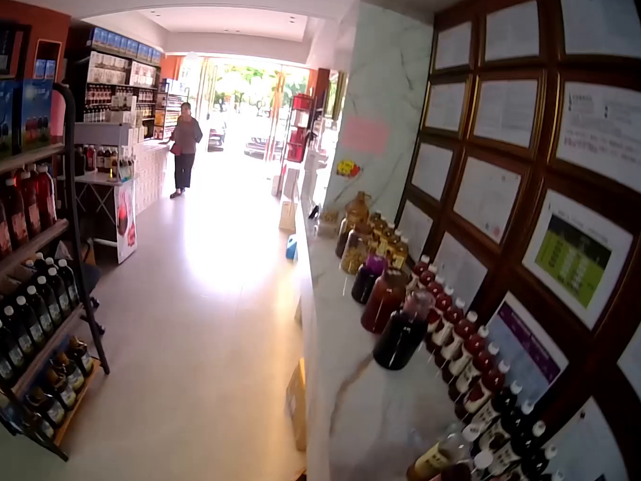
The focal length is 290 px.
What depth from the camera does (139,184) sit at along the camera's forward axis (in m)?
2.981

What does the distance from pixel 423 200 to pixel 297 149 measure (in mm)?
3016

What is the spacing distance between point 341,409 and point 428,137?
1409mm

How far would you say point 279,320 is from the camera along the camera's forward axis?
2.256m

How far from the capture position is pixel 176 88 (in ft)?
14.099

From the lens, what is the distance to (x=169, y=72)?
152.59 inches

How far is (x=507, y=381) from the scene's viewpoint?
655 millimetres

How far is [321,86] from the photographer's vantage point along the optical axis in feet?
12.586

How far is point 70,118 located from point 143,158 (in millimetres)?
2583

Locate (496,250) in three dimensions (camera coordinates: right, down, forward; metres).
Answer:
(0.685, 0.041, 0.976)

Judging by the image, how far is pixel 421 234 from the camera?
1552 millimetres

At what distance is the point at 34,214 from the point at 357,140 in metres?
1.687

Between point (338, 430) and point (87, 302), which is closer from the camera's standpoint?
point (338, 430)

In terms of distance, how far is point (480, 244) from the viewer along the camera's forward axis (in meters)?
1.085

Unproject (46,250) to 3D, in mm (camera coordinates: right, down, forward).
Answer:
(-1545, 75, 1119)

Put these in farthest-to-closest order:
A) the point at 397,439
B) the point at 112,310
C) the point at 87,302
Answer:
the point at 112,310
the point at 87,302
the point at 397,439

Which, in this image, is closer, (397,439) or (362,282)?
(397,439)

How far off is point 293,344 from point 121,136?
215.6cm

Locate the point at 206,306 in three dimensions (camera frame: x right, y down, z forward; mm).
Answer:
(-840, 502, 2019)

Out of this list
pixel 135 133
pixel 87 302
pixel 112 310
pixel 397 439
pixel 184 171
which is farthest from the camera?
pixel 184 171

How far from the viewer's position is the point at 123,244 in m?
2.127

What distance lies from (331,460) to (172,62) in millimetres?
5463
